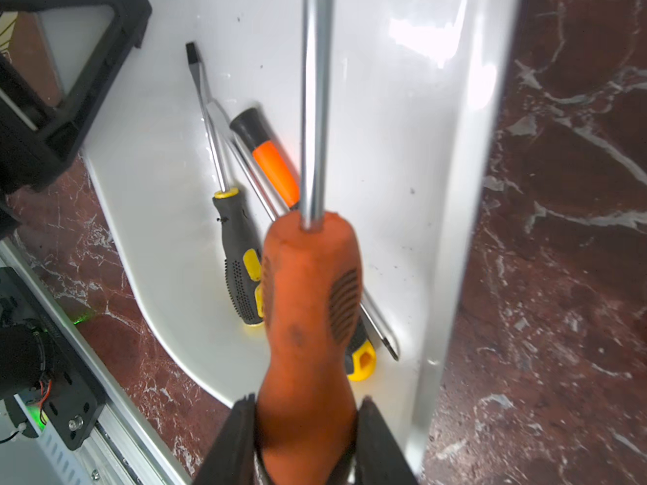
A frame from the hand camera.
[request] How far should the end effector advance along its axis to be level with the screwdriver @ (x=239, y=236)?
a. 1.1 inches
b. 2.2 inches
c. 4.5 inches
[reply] c.
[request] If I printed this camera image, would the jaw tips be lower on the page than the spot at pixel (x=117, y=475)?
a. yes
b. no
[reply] b.
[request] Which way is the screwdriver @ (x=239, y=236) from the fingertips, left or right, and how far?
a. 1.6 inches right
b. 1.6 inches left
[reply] b.
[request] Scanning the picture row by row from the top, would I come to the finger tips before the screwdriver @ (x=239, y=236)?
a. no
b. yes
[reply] a.
